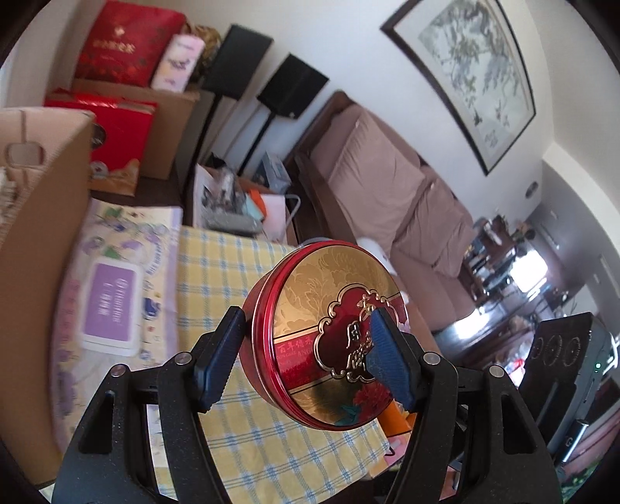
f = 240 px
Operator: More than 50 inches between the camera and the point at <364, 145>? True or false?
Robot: false
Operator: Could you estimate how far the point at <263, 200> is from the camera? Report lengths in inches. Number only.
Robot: 30.4
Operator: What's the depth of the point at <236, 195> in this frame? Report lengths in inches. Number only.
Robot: 25.7
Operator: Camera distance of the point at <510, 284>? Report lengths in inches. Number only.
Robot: 125.9
